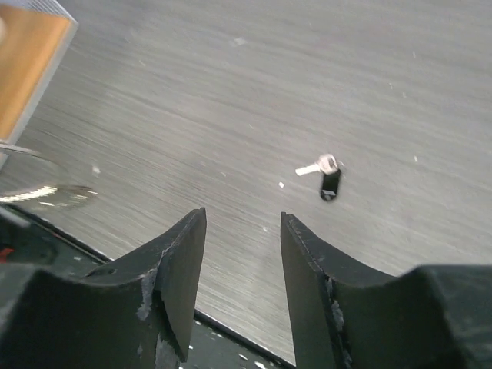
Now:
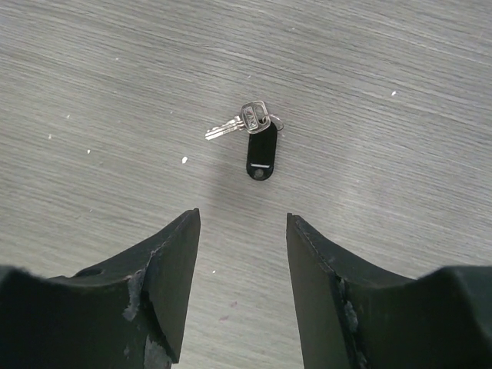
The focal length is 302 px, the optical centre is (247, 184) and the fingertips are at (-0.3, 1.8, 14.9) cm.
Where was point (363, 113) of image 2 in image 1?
[396, 168]
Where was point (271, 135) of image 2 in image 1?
[337, 176]
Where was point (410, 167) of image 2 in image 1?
[429, 204]
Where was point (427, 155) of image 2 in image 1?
[441, 198]
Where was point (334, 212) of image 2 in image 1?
[376, 228]
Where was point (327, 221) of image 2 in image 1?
[371, 234]
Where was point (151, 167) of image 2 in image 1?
[259, 187]
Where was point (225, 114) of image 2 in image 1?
[311, 161]
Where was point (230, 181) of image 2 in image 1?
[308, 201]
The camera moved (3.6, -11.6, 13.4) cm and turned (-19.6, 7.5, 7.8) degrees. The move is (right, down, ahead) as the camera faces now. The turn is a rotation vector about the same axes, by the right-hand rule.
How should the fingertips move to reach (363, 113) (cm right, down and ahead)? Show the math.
Same point in image 1: (396, 168)
Lens distortion: small
Without the rotation = (396, 168) rotated by (19.6, -7.5, -7.8) degrees = (349, 43)
Shift in y = 43 - 113 = -70 px
Pixels from centre = 43 - 184 = -141 px
Depth = (focal length * move down - pixels from centre * move ahead) / shift = (302 * (-11.6) - (-141) * 13.4) / (-70) = (-3503.2 - (-1889.4)) / (-70) = -1613.8 / (-70) = 23.1 cm
Right of the camera = (x - centre x) * depth / focal length = (363 - 247) * 23.1 / 302 = 8.9 cm
Down from the camera = (y - centre y) * depth / focal length = (113 - 184) * 23.1 / 302 = -5.4 cm
Offset = (right, down, depth) - fingertips = (8.9, -5.4, 23.1) - (-0.3, 1.8, 14.9) = (9.2, -7.2, 8.2) cm
Between the fingers? no
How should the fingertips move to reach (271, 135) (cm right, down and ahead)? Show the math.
Same point in image 1: (337, 176)
Lens distortion: small
Without the rotation = (337, 176) rotated by (19.6, -7.5, -7.8) degrees = (291, 59)
Shift in y = 59 - 135 = -76 px
Pixels from centre = 59 - 184 = -125 px
Depth = (focal length * move down - pixels from centre * move ahead) / shift = (302 * (-11.6) - (-125) * 13.4) / (-76) = (-3503.2 - (-1675)) / (-76) = -1828.2 / (-76) = 24.1 cm
Right of the camera = (x - centre x) * depth / focal length = (271 - 247) * 24.1 / 302 = 1.9 cm
Down from the camera = (y - centre y) * depth / focal length = (135 - 184) * 24.1 / 302 = -3.9 cm
Offset = (right, down, depth) - fingertips = (1.9, -3.9, 24.1) - (-0.3, 1.8, 14.9) = (2.2, -5.7, 9.2) cm
Between the fingers? no
